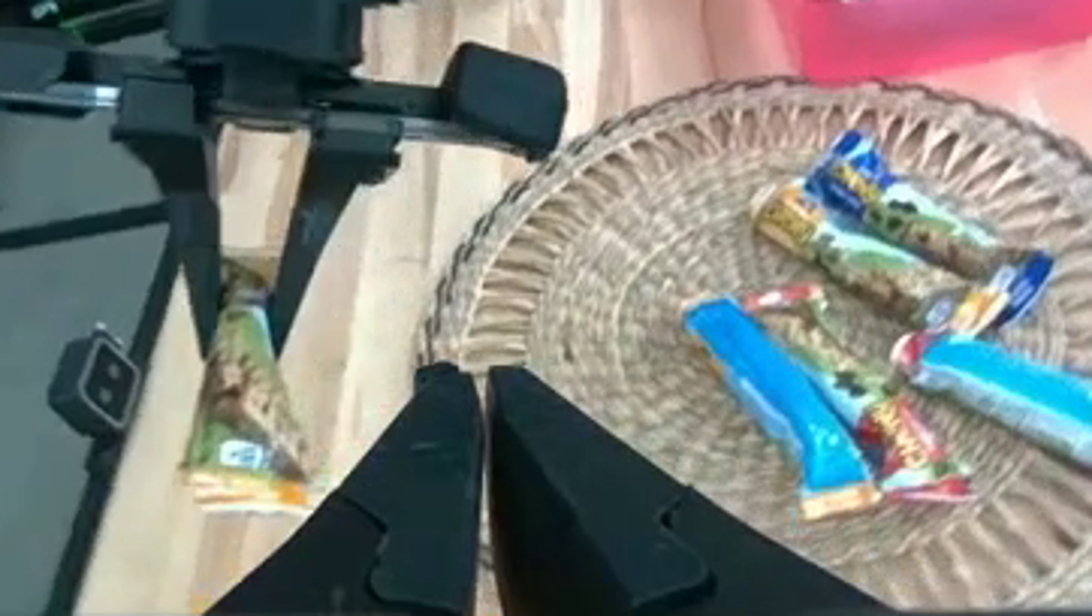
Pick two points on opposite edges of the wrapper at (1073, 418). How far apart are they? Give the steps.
True span ≈ 3.3 cm
Opposite edges: (1058, 454), (1089, 382)
Span in pixels = √((1089 − 1058)² + (454 − 382)²) = 78 px
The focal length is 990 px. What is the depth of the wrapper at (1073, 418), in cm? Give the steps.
Distance from the camera = focal length × true span ÷ span in pixels = 990 × 3.3 ÷ 78 = 41.9 cm
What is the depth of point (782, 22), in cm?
62.4
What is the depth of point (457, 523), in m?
0.07
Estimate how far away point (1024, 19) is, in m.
0.55
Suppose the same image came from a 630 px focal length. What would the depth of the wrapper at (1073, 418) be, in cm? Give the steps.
Distance from the camera = focal length × true span ÷ span in pixels = 630 × 3.3 ÷ 78 = 26.7 cm
